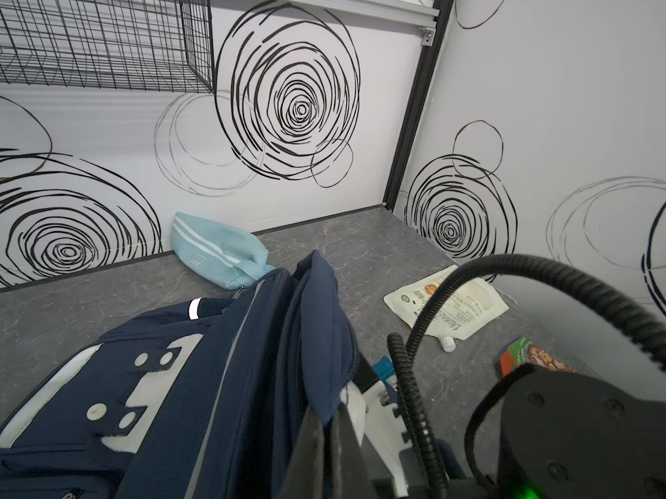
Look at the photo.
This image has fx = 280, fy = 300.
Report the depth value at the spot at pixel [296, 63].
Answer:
It's roughly 0.55 m from the lens.
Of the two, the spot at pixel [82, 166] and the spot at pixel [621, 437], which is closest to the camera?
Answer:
The spot at pixel [621, 437] is closer to the camera.
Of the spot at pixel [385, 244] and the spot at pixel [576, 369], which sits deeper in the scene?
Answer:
The spot at pixel [385, 244] is further.
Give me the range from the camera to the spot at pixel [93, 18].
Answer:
0.36 m or so.
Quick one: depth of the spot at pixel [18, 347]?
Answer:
Maybe 0.37 m.
